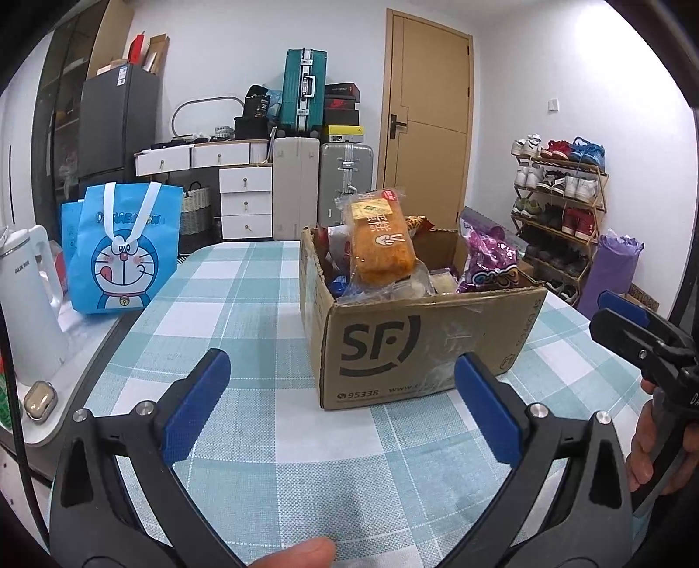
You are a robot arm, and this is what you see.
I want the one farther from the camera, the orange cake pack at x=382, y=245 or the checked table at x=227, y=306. The checked table, I'd say.
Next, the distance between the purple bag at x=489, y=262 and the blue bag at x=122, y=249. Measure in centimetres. They're about 67.3 centimetres apart.
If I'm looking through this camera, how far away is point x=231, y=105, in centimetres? Somewhere near 200.2 centimetres.
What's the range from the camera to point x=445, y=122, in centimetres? Around 255.3 centimetres.
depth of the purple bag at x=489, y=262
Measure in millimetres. Close to 227 millimetres.
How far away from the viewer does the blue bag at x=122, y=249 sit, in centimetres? About 45.6 centimetres from the camera.
